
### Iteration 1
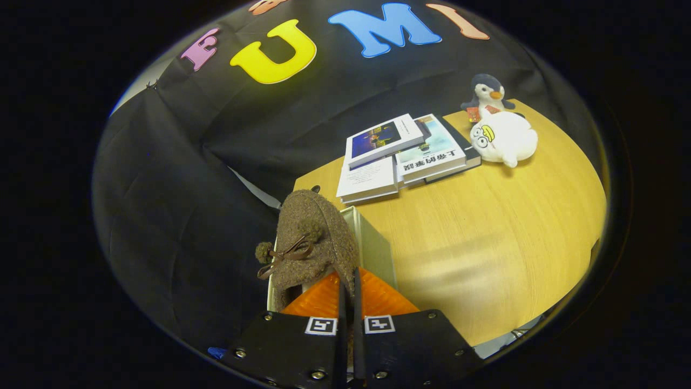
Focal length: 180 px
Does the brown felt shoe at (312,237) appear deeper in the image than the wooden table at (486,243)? no
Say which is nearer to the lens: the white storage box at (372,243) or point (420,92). the white storage box at (372,243)

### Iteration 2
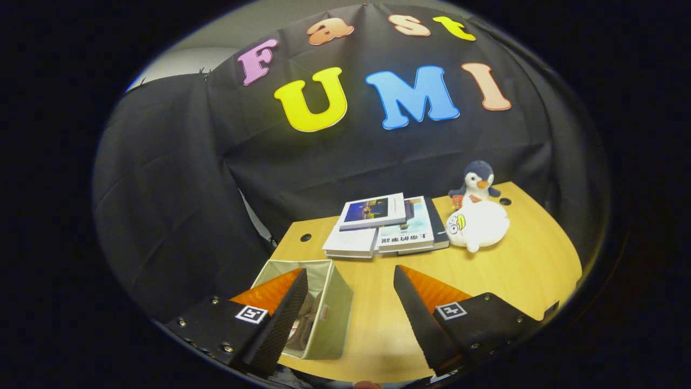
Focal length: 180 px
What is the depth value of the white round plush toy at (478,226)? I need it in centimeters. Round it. roughly 39 centimeters
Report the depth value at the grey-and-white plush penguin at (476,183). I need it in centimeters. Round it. roughly 45 centimeters
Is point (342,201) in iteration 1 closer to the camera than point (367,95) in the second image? yes
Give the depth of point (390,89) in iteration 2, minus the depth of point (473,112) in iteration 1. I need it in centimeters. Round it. 23 centimeters
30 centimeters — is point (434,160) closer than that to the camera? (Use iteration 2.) no
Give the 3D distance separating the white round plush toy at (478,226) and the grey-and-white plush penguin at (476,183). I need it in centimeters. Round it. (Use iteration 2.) roughly 16 centimeters
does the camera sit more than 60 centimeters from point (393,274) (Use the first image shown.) no
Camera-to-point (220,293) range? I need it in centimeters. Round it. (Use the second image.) roughly 62 centimeters
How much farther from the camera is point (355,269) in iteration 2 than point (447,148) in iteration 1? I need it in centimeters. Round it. 15 centimeters
